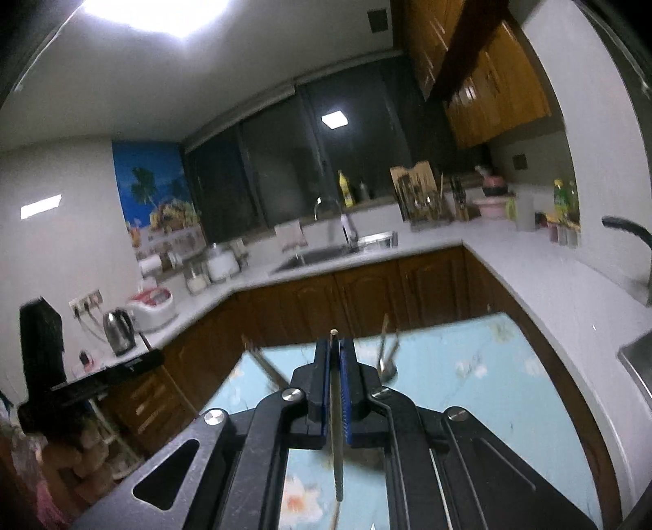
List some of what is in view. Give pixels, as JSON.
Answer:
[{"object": "thin grey metal rod", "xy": [335, 469]}]

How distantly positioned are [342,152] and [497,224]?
1265 millimetres

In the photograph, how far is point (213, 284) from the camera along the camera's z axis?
1.89 metres

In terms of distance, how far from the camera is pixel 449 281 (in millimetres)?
1236

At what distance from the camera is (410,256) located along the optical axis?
1246 millimetres

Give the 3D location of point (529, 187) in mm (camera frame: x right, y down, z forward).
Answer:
(1159, -542, 1056)

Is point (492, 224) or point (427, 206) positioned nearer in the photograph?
point (492, 224)

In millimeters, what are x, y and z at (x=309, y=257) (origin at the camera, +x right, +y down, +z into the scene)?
(-150, -154, 1760)

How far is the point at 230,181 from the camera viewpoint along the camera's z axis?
211.2 centimetres

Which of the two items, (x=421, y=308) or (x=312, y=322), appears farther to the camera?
(x=312, y=322)

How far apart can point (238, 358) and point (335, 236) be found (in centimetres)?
112.6

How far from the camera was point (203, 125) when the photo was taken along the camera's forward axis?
1.89 m

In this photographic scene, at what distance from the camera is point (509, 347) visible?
0.43m

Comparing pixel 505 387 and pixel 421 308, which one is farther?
pixel 421 308

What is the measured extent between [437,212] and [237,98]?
1879 mm

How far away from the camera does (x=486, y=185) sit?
1300mm

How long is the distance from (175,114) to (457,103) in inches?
83.45

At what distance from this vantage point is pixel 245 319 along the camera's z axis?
5.458ft
